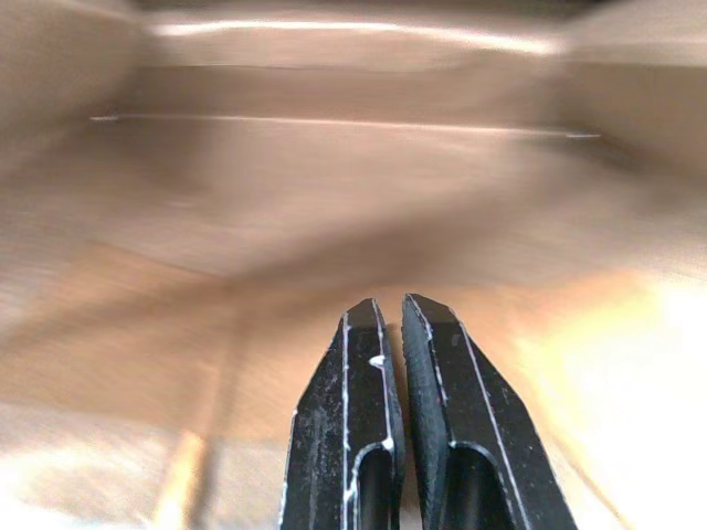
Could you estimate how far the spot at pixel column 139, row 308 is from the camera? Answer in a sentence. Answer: The spot at pixel column 139, row 308 lies at roughly 0.109 meters from the camera.
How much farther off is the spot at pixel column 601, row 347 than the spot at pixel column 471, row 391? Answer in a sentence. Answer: Relative to the camera, the spot at pixel column 601, row 347 is deeper than the spot at pixel column 471, row 391 by 0.042 meters.
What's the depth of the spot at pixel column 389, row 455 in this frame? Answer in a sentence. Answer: The spot at pixel column 389, row 455 appears at a camera distance of 0.060 meters.
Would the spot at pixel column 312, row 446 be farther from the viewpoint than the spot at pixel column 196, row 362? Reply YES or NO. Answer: NO.
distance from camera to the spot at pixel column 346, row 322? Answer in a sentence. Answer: The range from the camera to the spot at pixel column 346, row 322 is 0.080 meters.
